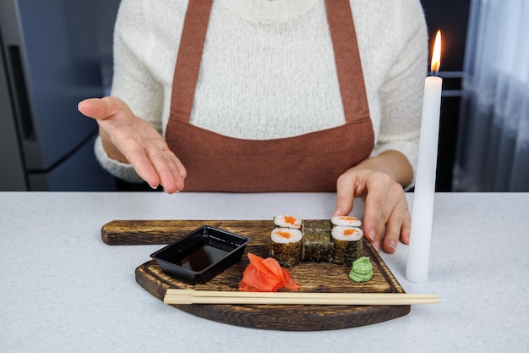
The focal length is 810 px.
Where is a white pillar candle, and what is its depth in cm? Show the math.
Location: (426, 175)
Edge pixels: (416, 282), (438, 31)
Apparent size = sqrt((438 - 416)**2 + (282 - 31)**2) = 252 px
Physical size ~ 20.8 cm
Distance from the camera = focal length * physical size / apparent size = 810 * 20.8 / 252 = 66.9 cm
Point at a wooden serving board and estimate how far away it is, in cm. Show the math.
Location: (233, 276)
Edge pixels: (104, 240), (408, 311)
Apparent size = sqrt((408 - 104)**2 + (311 - 240)**2) = 312 px
Physical size ~ 26.8 cm
Distance from the camera = focal length * physical size / apparent size = 810 * 26.8 / 312 = 69.6 cm
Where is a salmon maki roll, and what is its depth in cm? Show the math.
Location: (286, 245)
Edge pixels: (282, 228), (290, 265)
Apparent size = sqrt((290 - 282)**2 + (265 - 228)**2) = 38 px
Physical size ~ 3.4 cm
Distance from the camera = focal length * physical size / apparent size = 810 * 3.4 / 38 = 72.5 cm
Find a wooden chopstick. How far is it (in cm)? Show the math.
Location: (296, 299)
Edge pixels: (166, 296), (438, 299)
Apparent size = sqrt((438 - 166)**2 + (299 - 296)**2) = 272 px
Physical size ~ 22.4 cm
Distance from the camera = focal length * physical size / apparent size = 810 * 22.4 / 272 = 66.7 cm
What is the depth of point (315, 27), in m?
0.98
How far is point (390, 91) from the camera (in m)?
1.02
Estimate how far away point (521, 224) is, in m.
0.84
